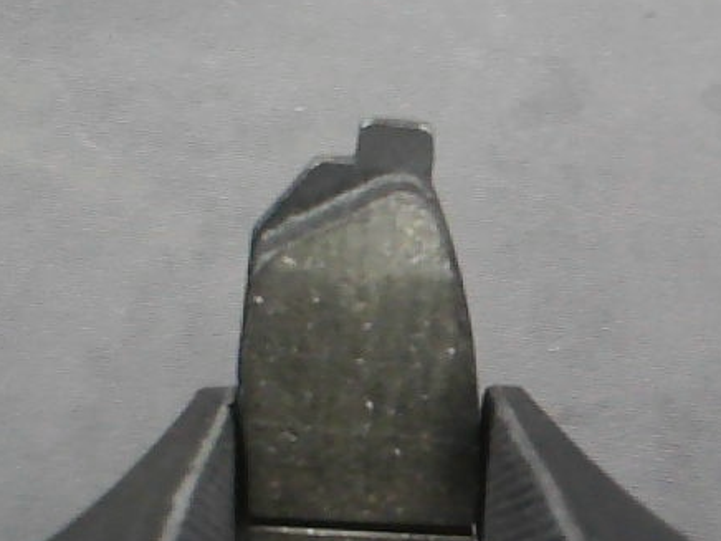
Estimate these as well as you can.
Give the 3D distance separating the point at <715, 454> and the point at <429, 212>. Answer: approx. 14.1 in
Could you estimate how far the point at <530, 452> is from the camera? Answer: approx. 3.9 in
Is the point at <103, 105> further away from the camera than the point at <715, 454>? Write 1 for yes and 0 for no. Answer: 1
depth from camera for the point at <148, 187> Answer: approx. 20.1 in
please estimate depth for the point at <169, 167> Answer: approx. 20.3 in
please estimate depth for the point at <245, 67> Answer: approx. 21.8 in
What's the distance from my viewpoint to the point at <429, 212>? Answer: approx. 4.7 in
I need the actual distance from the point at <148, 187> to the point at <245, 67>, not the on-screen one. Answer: approx. 4.4 in
